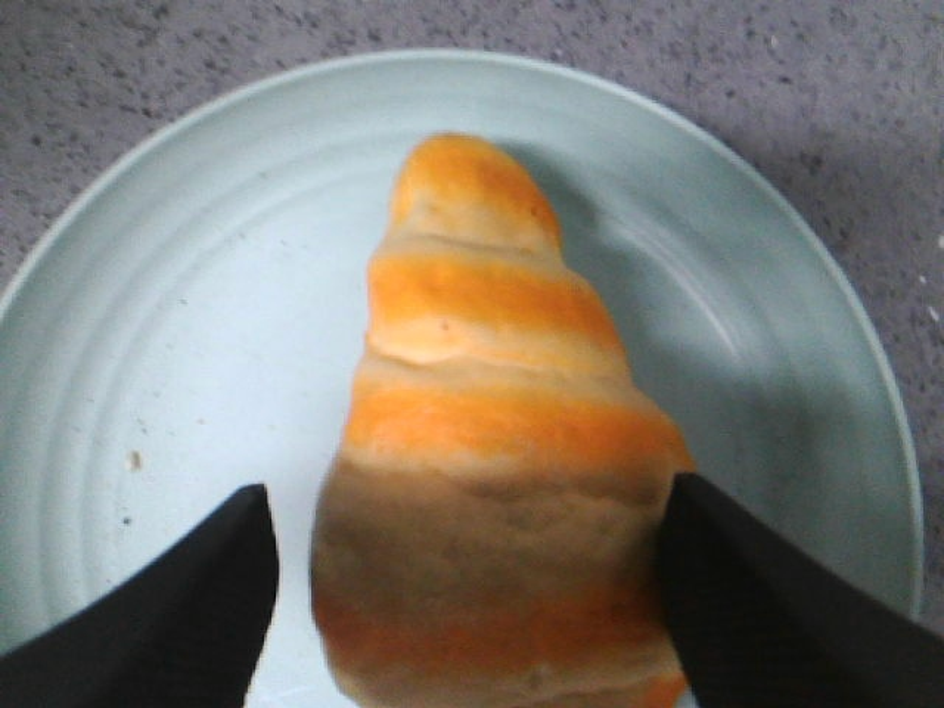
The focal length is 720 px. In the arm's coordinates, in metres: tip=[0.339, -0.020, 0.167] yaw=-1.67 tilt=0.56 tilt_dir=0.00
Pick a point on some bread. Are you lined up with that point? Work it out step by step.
Bread: at (496, 487)
Where the gripper would land: (482, 534)
Offset right in the image ≈ 0.003 m
Offset up in the image ≈ 0.007 m
Image right, in the arm's axes = (cos(yaw), sin(yaw)) = (cos(-1.67), sin(-1.67)) = (-0.099, -0.995)
Image up, in the arm's axes = (-sin(yaw), cos(yaw)) = (0.995, -0.099)
Move = offset right × image right + offset up × image up = 0.003 × (-0.099, -0.995) + 0.007 × (0.995, -0.099) = (0.007, -0.004) m
Target = tip + move = (0.339, -0.020) + (0.007, -0.004) = (0.346, -0.024) m
Length of the move = √(0.007² + (-0.004)²) = 0.008 m
Lined up (within 0.02 m)? 0.008 < 0.02, so yes
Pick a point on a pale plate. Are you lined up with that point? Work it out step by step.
Pale plate: at (182, 325)
Where the gripper would land: (482, 534)
Offset right in the image ≈ -0.077 m
Offset up in the image ≈ 0.050 m
Image right, in the arm's axes = (cos(yaw), sin(yaw)) = (cos(-1.67), sin(-1.67)) = (-0.099, -0.995)
Image up, in the arm's axes = (-sin(yaw), cos(yaw)) = (0.995, -0.099)
Move = offset right × image right + offset up × image up = -0.077 × (-0.099, -0.995) + 0.050 × (0.995, -0.099) = (0.057, 0.072) m
Target = tip + move = (0.339, -0.020) + (0.057, 0.072) = (0.396, 0.052) m
Length of the move = √(0.057² + 0.072²) = 0.092 m
Lined up (within 0.02 m)? 0.092 ≥ 0.02, so no
